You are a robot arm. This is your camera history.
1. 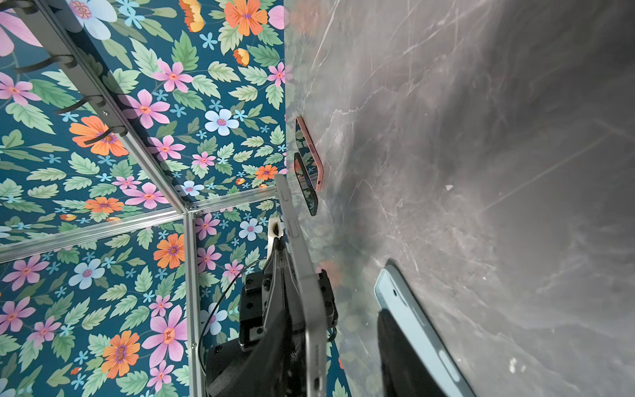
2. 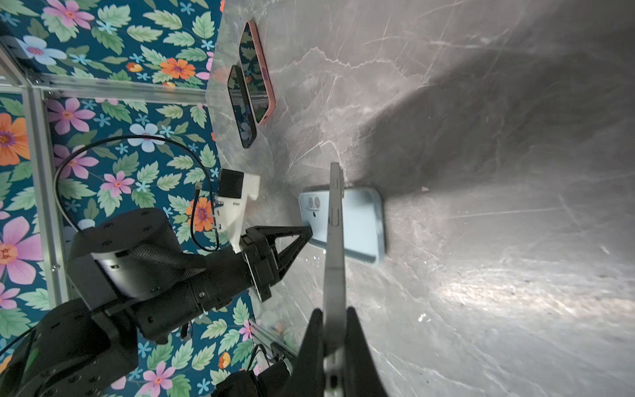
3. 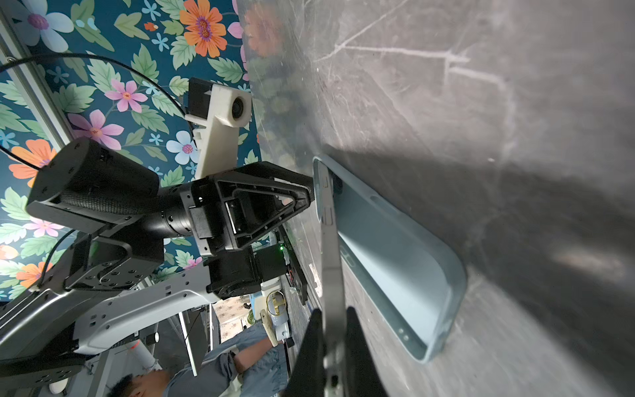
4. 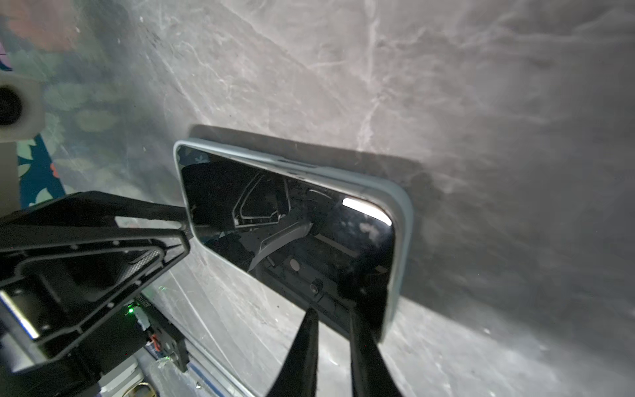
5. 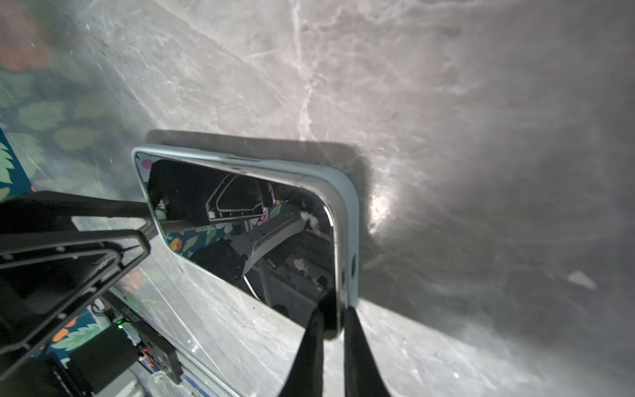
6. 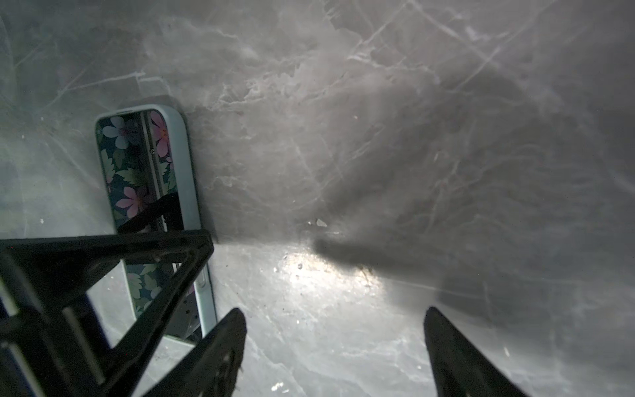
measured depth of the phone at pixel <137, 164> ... 15.0 cm
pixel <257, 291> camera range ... 14.1 cm
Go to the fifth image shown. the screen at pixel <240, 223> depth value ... 11.0 cm
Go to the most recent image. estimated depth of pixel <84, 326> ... 7.1 cm
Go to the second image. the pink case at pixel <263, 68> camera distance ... 37.1 cm
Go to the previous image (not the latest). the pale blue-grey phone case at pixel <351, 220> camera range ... 8.3 cm
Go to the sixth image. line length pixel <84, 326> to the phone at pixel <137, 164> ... 11.2 cm
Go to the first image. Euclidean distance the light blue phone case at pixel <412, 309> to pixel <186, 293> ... 77.1 cm
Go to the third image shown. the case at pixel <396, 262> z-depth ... 13.9 cm
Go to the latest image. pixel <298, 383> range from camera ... 14.2 cm
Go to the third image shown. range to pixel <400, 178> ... 12.1 cm
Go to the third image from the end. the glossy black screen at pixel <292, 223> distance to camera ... 10.9 cm
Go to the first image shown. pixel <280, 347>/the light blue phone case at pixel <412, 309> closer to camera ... pixel <280, 347>
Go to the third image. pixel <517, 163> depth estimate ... 7.1 cm
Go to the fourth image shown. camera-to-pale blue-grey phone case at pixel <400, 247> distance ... 8.7 cm
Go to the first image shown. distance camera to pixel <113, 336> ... 66.7 cm
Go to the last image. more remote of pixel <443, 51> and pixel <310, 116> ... pixel <310, 116>
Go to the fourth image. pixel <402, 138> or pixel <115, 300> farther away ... pixel <115, 300>
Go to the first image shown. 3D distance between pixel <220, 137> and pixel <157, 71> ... 21.6 cm
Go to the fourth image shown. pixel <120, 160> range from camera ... 22.7 cm
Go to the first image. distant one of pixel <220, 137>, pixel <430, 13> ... pixel <220, 137>
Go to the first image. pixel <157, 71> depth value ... 49.6 cm
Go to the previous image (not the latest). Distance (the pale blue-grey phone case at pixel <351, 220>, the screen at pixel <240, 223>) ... 5.9 cm
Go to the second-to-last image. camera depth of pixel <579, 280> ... 6.2 cm
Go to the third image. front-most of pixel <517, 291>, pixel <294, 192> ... pixel <517, 291>
